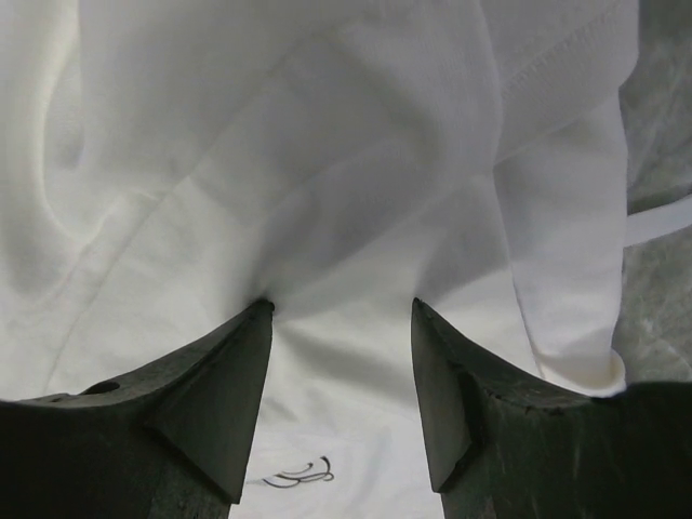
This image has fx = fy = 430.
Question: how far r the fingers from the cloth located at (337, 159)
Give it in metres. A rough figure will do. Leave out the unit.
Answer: 0.05

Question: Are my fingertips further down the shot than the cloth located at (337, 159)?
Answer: yes

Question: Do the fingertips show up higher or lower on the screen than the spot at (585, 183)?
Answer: lower

